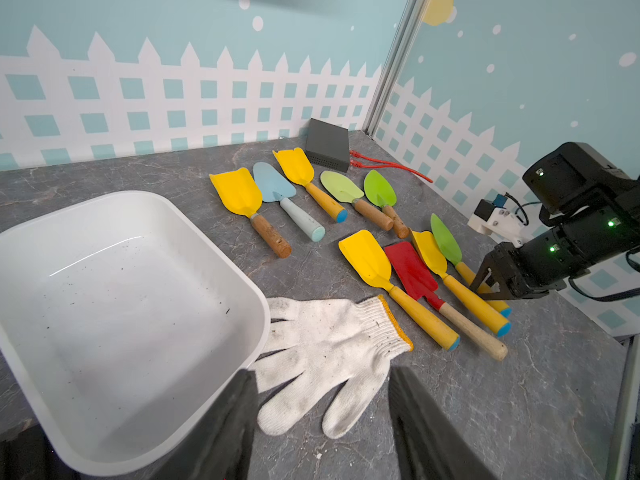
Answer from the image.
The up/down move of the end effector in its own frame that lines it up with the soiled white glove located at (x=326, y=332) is 16.1 cm down.
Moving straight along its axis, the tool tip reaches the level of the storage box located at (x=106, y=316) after 14.9 cm.
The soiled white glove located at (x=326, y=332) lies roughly 24.0 cm from the fingertips.
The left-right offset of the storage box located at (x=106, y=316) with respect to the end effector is 22.1 cm to the left.
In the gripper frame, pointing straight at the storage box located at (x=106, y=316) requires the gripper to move down.
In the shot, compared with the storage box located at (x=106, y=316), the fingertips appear lower.
